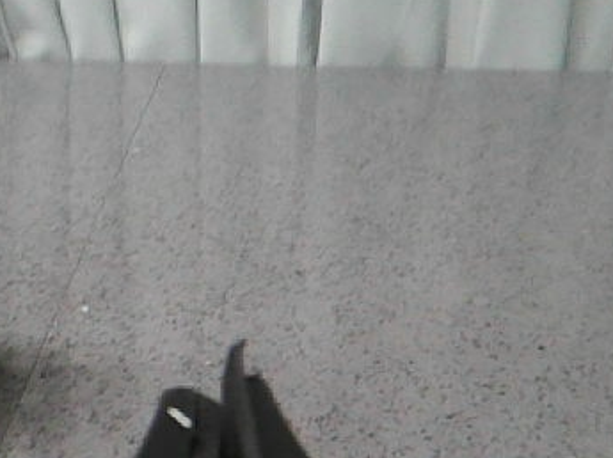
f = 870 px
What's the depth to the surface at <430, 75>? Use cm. 78.1 centimetres
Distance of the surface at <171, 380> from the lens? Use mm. 392 millimetres
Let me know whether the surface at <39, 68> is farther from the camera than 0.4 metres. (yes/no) yes
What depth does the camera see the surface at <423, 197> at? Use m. 0.568 metres
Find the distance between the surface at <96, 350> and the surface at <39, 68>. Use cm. 42.8 centimetres
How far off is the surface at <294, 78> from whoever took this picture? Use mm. 759 millimetres
